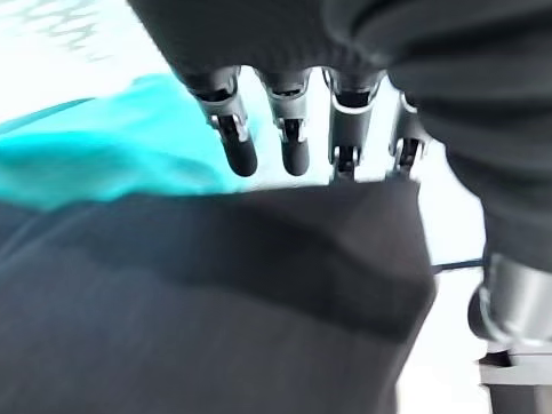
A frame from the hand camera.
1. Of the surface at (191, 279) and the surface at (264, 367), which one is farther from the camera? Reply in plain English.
The surface at (191, 279) is farther.
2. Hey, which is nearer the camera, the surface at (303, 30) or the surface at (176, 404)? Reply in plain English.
Pretty sure it's the surface at (303, 30).
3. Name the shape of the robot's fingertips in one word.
Rounded
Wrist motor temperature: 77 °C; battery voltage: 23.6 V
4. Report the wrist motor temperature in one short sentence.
The wrist motor temperature is 77 °C.
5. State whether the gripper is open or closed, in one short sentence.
The gripper looks open, with its fingers extended and spread apart.
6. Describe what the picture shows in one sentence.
A black and silver robotic hand reaches over a piece of dark fabric, with a bright turquoise material and a white surface behind it.
